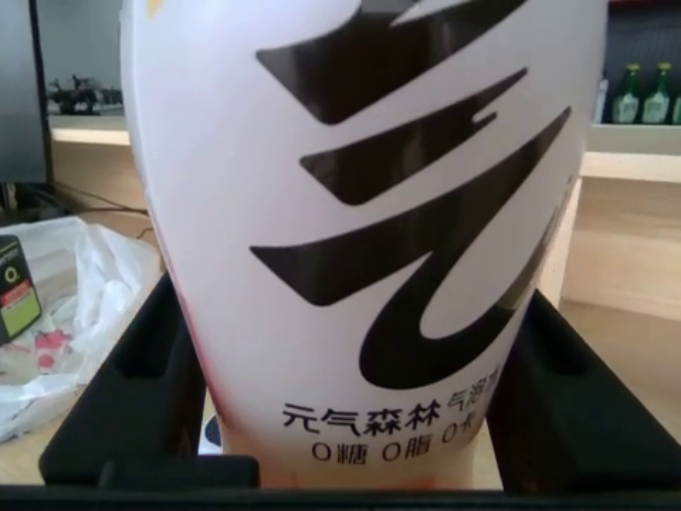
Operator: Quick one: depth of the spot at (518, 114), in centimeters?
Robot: 5.7cm.
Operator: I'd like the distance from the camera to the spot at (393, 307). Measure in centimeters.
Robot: 6.5cm.
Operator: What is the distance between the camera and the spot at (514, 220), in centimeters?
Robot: 6.5cm.
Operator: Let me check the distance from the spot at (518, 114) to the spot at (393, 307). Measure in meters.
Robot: 0.029m.
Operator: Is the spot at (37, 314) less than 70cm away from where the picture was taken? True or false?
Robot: True.
